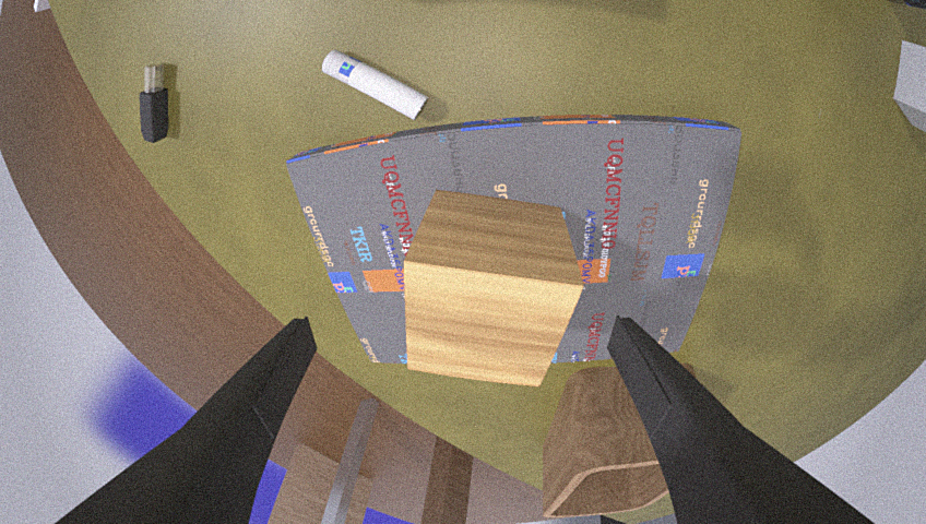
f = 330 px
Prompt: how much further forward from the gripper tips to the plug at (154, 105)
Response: 7.4 cm

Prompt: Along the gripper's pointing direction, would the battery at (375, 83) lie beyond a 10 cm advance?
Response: No

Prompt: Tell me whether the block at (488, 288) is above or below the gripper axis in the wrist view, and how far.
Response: Up by 0.6 cm

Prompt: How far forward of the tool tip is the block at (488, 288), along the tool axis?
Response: 1.4 cm

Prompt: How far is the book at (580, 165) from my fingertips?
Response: 7.8 cm

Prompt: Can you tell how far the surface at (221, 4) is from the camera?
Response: 9.2 cm

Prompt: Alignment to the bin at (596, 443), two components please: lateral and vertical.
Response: Right by 7.6 cm, down by 11.0 cm

